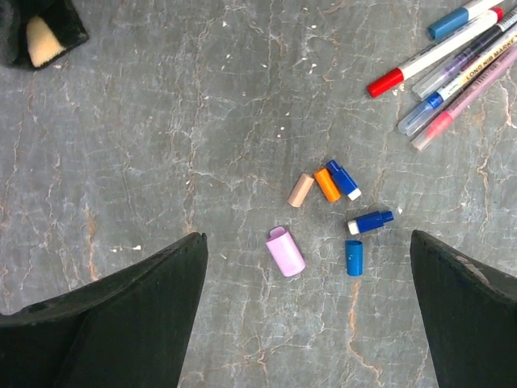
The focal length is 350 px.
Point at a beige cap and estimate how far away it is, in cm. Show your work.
Location: (304, 183)
Opposite edges: (292, 206), (309, 174)
Span in the image = sqrt((309 - 292)^2 + (206 - 174)^2) = 36 px
Real span: about 3.2 cm
Distance = focal length * real span / span in the image = 350 * 3.2 / 36 = 31.1 cm
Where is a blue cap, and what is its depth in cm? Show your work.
Location: (352, 244)
Opposite edges: (354, 240), (354, 276)
Span in the image = 276 - 240 = 36 px
Real span: about 3.4 cm
Distance = focal length * real span / span in the image = 350 * 3.4 / 36 = 33.1 cm
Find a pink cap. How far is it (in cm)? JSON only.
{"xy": [281, 246], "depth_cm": 31.8}
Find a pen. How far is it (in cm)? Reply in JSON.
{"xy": [504, 62], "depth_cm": 28.7}
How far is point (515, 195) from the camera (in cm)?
31.9
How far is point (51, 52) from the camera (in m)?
0.30
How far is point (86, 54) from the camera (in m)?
0.30
